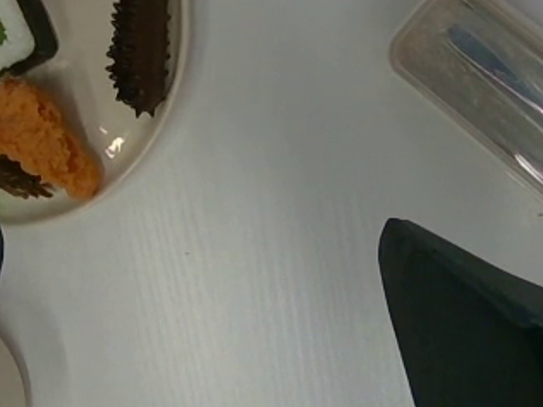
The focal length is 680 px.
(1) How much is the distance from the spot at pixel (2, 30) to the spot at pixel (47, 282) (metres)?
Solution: 0.136 metres
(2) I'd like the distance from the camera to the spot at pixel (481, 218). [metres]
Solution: 0.311 metres
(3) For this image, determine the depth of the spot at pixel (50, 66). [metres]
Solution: 0.331 metres
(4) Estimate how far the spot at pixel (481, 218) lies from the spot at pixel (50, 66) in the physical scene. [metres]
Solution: 0.220 metres
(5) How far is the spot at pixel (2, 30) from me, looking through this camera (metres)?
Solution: 0.310 metres
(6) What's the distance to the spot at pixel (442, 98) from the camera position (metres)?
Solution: 0.304 metres
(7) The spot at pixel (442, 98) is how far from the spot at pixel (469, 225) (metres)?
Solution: 0.058 metres
